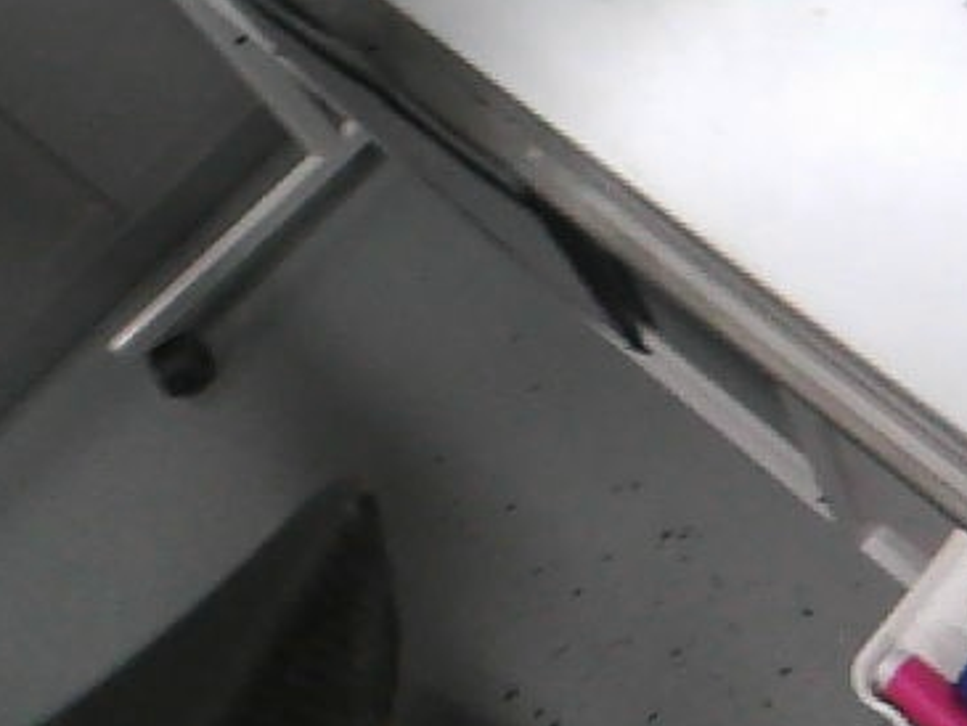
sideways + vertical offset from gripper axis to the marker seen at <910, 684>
right 3.1 inches, down 8.5 inches

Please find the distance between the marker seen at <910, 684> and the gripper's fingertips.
around 13.0 inches

